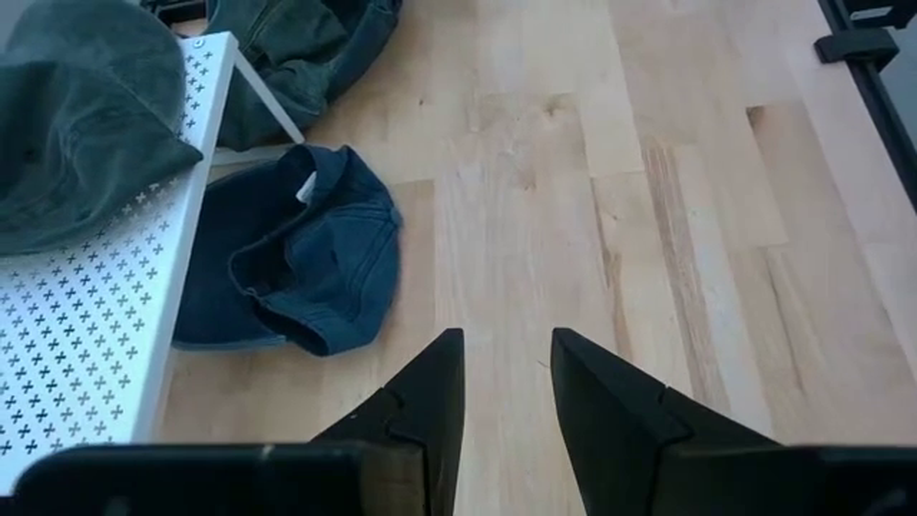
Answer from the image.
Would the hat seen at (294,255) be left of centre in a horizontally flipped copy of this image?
No.
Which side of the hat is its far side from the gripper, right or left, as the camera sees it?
Left.
